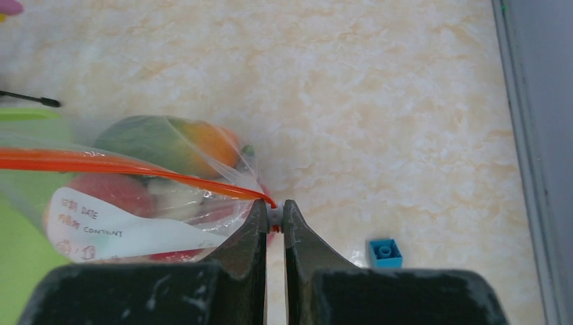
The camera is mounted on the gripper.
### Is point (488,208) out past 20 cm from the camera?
Yes

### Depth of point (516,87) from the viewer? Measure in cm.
It's about 43.0 cm away.

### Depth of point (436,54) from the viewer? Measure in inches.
Looks like 17.7 in.

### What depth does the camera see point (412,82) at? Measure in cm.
Its depth is about 43.7 cm.

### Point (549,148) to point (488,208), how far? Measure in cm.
~12.8 cm

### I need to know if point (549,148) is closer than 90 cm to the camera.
Yes

